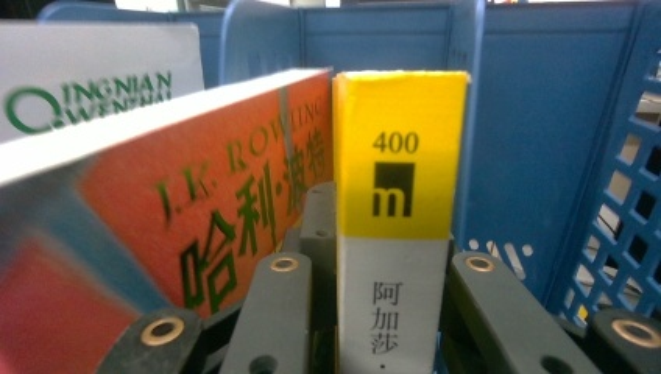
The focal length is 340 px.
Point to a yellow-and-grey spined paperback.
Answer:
(401, 234)

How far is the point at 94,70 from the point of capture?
12.6cm

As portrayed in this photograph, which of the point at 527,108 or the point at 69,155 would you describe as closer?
the point at 69,155

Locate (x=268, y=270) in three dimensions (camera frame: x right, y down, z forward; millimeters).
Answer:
(-12, 17, 68)

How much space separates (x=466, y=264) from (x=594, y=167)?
15.9cm

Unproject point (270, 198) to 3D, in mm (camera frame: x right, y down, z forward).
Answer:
(-20, 4, 112)

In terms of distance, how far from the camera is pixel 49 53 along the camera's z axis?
113mm

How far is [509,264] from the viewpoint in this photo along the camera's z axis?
8.72 inches

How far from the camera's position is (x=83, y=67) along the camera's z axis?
0.123 meters

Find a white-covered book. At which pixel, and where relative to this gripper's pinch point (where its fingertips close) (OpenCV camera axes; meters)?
(95, 86), offset (-0.097, -0.045, 0.015)

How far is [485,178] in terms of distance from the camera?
0.201m

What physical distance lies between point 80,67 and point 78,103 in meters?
0.013

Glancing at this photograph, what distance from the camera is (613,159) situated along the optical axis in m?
0.166

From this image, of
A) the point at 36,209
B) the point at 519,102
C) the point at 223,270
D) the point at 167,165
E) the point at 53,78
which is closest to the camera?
the point at 36,209

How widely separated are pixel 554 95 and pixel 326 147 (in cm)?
12.2

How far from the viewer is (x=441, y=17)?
6.89 inches

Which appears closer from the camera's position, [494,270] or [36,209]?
[36,209]

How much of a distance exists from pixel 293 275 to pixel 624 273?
16.4 centimetres

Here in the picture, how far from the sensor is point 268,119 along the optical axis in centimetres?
10.6
